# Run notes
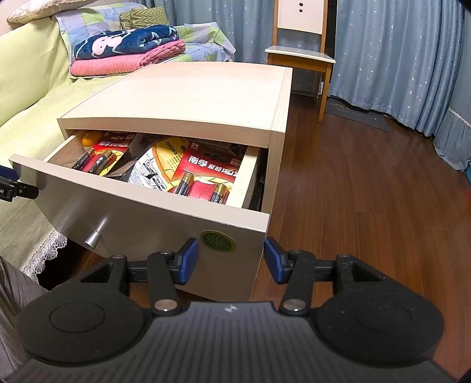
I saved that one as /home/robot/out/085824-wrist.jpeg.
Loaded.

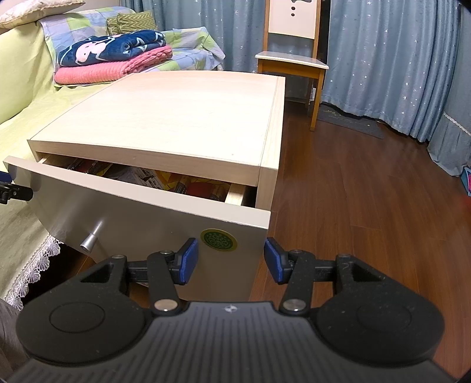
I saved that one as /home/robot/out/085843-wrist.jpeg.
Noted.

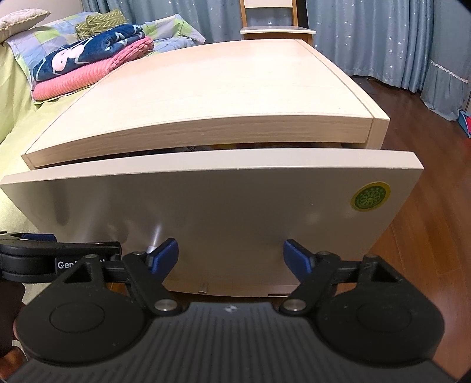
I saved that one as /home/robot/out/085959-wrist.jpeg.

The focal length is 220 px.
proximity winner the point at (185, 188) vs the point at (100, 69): The point at (185, 188)
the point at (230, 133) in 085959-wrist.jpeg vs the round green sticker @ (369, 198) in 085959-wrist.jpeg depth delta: 1.8 in
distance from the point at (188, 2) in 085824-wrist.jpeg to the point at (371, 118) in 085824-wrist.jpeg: 65.4 in
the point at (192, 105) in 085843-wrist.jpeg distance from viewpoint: 10.8 in
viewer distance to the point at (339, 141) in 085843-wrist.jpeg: 46.5 in
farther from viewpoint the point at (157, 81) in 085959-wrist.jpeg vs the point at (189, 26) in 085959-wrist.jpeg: The point at (189, 26) in 085959-wrist.jpeg
